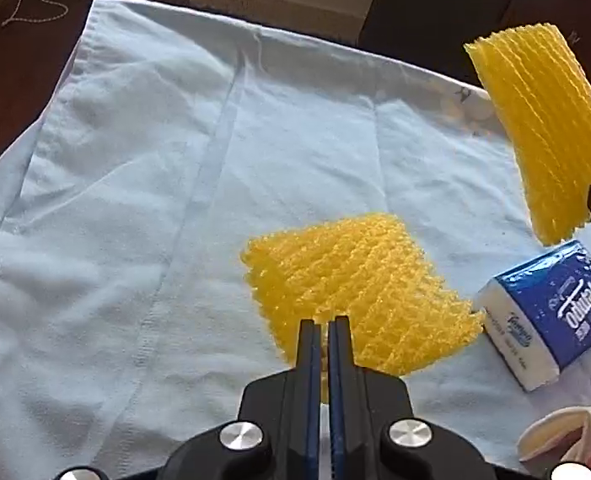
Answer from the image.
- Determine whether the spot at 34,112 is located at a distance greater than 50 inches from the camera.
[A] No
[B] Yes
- [A] No
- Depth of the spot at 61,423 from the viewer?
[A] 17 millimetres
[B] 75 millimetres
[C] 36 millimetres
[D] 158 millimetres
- [D] 158 millimetres
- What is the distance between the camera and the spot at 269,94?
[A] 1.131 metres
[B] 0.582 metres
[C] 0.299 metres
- [C] 0.299 metres
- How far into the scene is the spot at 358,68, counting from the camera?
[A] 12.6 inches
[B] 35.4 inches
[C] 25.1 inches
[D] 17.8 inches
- [A] 12.6 inches
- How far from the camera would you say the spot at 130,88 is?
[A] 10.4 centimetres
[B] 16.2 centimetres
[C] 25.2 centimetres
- [C] 25.2 centimetres
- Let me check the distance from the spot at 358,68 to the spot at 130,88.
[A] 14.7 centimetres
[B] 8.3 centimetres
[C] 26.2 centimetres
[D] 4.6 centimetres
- [A] 14.7 centimetres
